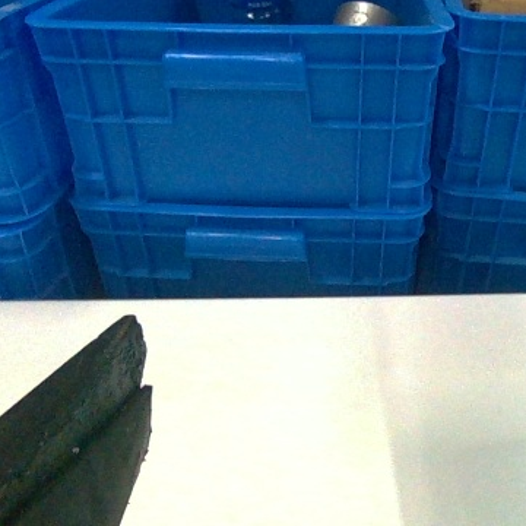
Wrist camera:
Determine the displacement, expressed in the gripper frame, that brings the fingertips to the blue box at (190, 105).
Left by 12.1 centimetres, down by 10.6 centimetres, forward by 35.2 centimetres
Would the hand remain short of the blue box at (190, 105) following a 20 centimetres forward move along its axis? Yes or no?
Yes
